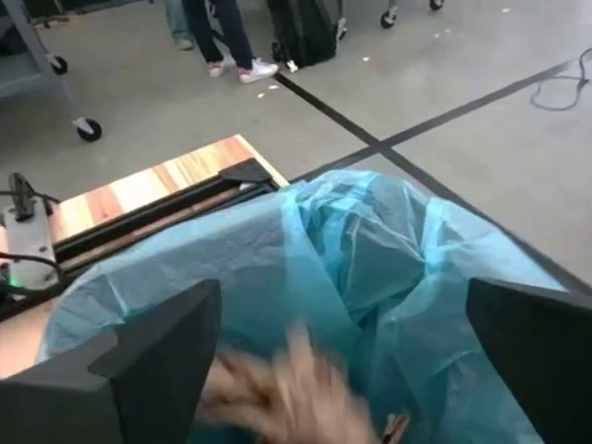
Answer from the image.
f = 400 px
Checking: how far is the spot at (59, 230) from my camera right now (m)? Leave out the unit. 0.573
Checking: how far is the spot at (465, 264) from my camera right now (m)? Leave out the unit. 0.179
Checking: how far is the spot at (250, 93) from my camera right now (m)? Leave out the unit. 2.541
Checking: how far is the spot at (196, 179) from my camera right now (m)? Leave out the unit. 0.627
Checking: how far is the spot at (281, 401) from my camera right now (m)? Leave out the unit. 0.203
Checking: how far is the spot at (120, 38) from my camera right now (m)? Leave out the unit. 3.420
